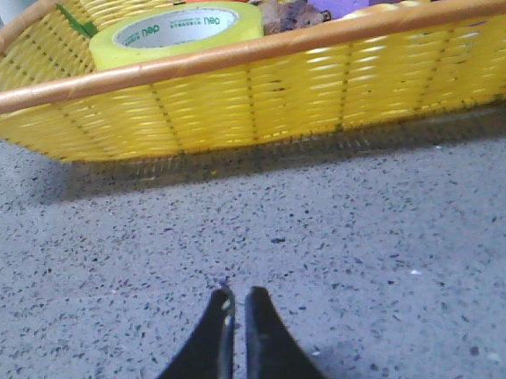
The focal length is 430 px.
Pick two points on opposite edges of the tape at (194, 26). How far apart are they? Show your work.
Actual size ≈ 10.6 cm
Edge pixels: (90, 47), (260, 14)
Size in pixels = √((260 − 90)² + (47 − 14)²) = 173 px
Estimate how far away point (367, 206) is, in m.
0.200
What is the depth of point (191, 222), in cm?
21.2
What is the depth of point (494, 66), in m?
0.205
